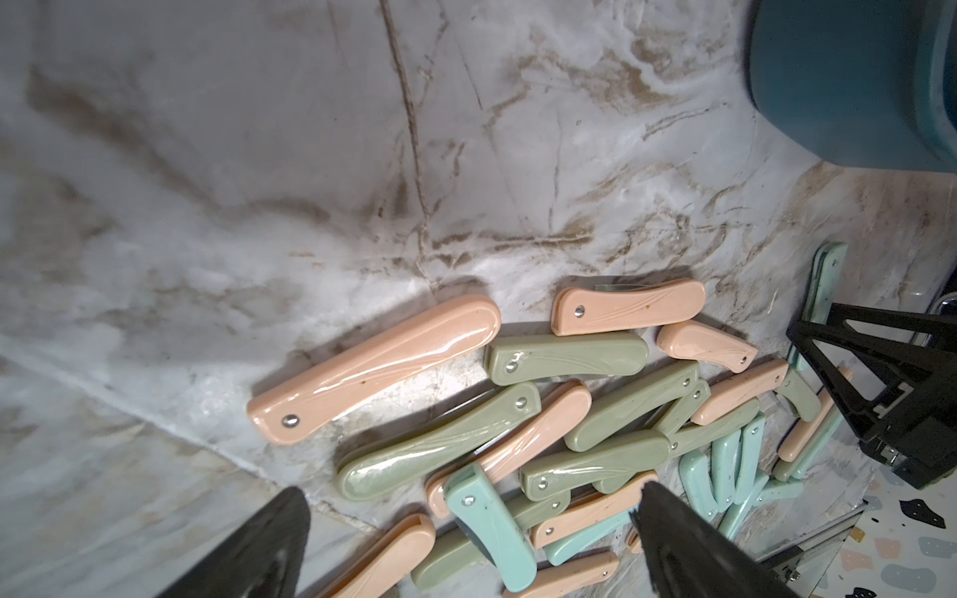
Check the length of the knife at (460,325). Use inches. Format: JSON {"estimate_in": 3.8}
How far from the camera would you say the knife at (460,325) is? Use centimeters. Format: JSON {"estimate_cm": 13.5}
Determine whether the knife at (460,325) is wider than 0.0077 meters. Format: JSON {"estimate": true}
